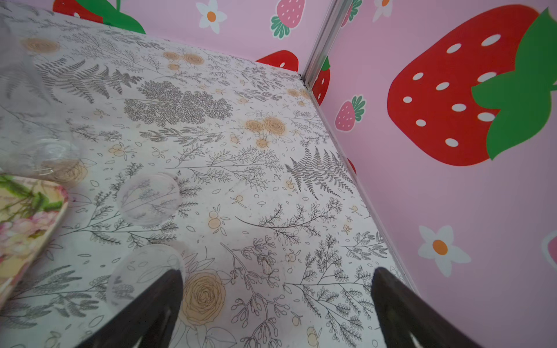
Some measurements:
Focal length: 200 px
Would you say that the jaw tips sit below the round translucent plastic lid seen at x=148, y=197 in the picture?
yes
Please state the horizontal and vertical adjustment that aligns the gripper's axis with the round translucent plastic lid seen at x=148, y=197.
left: 139 mm; down: 31 mm
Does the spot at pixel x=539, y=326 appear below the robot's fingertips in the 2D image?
yes
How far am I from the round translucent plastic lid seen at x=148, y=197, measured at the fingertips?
181 mm
